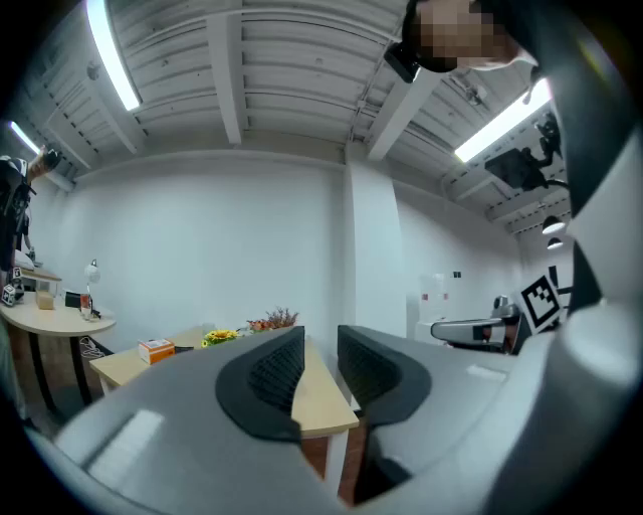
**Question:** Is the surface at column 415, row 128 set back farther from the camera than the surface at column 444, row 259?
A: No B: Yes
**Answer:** A

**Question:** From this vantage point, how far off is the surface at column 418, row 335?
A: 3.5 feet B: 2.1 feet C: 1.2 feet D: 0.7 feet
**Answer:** A

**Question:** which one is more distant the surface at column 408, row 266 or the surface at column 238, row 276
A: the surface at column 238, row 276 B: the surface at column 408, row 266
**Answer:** B

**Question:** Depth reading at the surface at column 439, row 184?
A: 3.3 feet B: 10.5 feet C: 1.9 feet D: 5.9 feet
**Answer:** D

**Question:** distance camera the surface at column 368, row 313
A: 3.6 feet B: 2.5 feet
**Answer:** A

